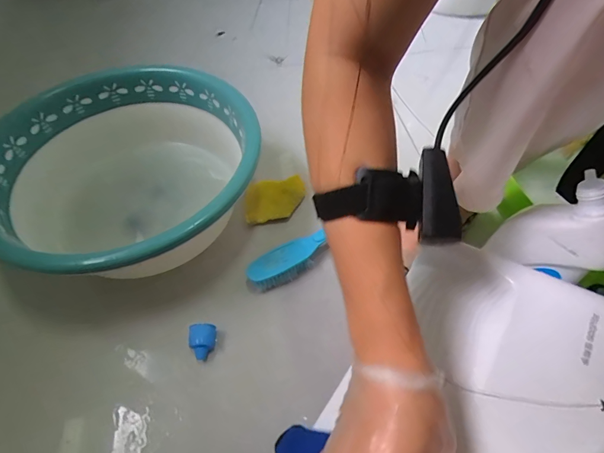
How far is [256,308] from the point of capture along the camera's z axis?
481mm

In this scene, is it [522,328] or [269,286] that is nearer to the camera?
[522,328]

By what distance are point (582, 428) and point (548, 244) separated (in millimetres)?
150

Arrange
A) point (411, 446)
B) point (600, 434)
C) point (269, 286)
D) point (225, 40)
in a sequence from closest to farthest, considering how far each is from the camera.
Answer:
1. point (411, 446)
2. point (600, 434)
3. point (269, 286)
4. point (225, 40)

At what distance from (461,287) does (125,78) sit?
582 mm

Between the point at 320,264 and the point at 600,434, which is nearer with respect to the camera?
the point at 600,434

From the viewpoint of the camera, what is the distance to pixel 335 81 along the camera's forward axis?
0.761ft

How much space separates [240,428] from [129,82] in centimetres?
54.3

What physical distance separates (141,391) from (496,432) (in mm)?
371

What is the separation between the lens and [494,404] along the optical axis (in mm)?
260

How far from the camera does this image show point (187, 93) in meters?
0.58

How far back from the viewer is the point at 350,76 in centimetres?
22.8

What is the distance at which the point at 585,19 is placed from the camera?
0.18 meters

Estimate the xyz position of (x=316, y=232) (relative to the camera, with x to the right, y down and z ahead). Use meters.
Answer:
(0.021, 0.008, 0.518)

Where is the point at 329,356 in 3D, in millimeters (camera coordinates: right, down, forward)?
(34, 158, 435)

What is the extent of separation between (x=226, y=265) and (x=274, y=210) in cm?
11.7

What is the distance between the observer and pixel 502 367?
0.898ft

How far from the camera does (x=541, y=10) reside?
7.77 inches

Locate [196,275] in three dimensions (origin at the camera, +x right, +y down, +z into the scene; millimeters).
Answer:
(-146, 68, 494)

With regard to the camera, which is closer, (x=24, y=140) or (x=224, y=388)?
(x=224, y=388)

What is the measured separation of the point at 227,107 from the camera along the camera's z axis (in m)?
0.54

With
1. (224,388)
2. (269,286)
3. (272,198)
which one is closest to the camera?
(224,388)

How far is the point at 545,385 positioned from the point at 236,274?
0.36 meters
